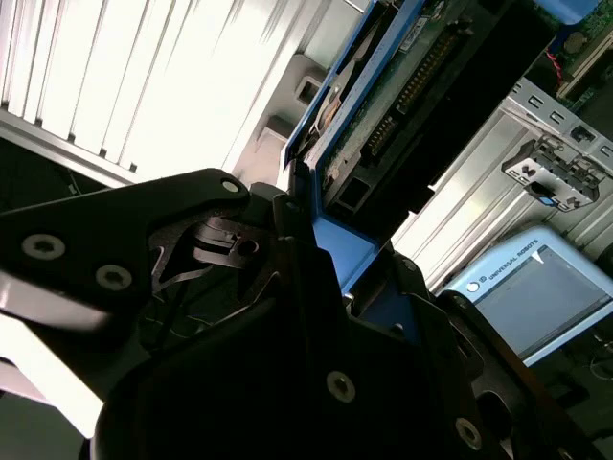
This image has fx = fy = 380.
distance from camera to point (30, 298) (m): 0.06
the disk near (402, 86) depth value (m): 0.11
range to point (280, 136) (m): 0.42
real distance point (30, 298) to the disk near (402, 86) (m): 0.11
point (490, 334) distance from viewpoint (m): 0.11
